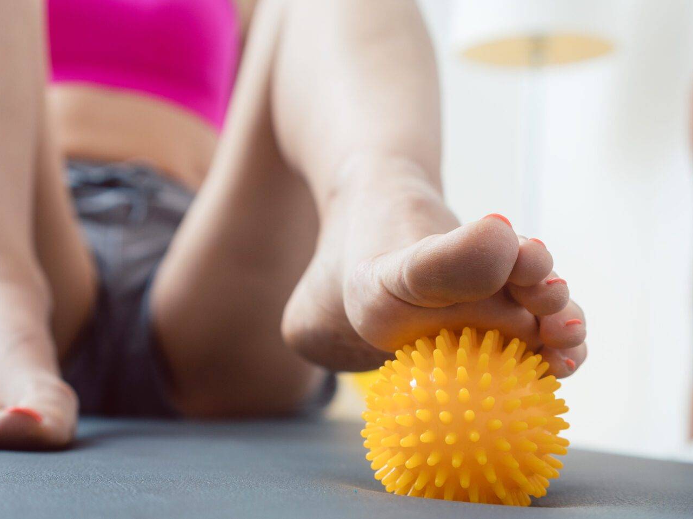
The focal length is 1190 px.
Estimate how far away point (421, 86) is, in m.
0.717
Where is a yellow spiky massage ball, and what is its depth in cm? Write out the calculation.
Position in the image: (466, 422)
Endpoints: (365, 413), (566, 427)
Span in the image = sqrt((566 - 365)^2 + (427 - 413)^2) = 201 px
True span ≈ 9.0 cm
Distance from the camera = focal length * true span / span in the image = 1190 * 9.0 / 201 = 53.3 cm
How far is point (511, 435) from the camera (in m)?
0.528
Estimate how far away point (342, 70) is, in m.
0.719
